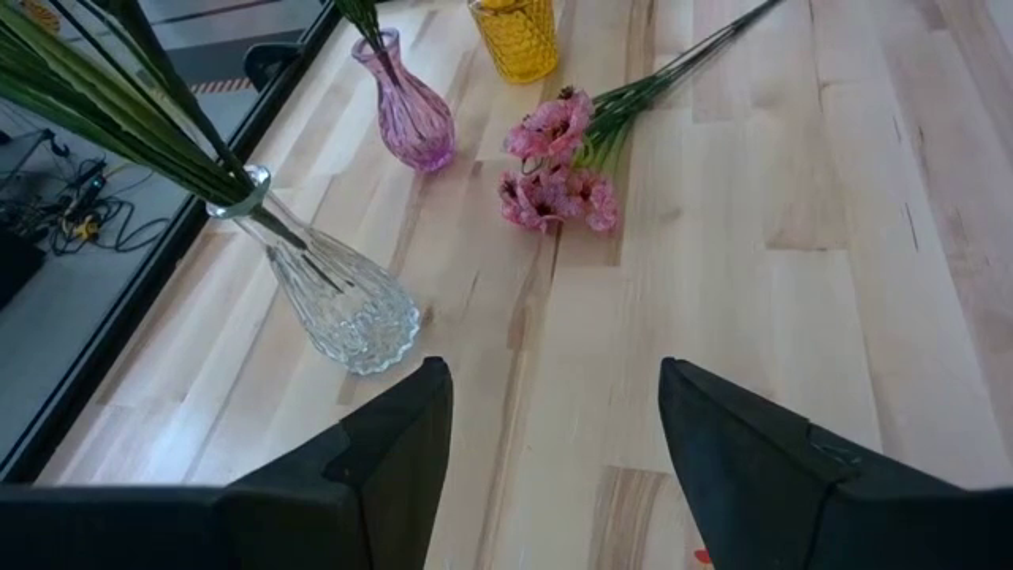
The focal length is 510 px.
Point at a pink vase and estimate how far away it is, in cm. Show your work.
Location: (417, 124)
Endpoints: (378, 113), (432, 90)
Size in pixels = sqrt((432 - 378)**2 + (113 - 90)**2) = 59 px
True size ~ 4.7 cm
Distance from the camera = focal length * true size / size in pixels = 510 * 4.7 / 59 = 40.6 cm
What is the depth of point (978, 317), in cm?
25.6
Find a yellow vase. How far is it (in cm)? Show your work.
Location: (518, 65)
Endpoints: (486, 43), (555, 35)
Size in pixels = sqrt((555 - 486)**2 + (43 - 35)**2) = 69 px
True size ~ 6.3 cm
Distance from the camera = focal length * true size / size in pixels = 510 * 6.3 / 69 = 46.6 cm
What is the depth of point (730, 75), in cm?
40.8
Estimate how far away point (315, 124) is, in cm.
54.4
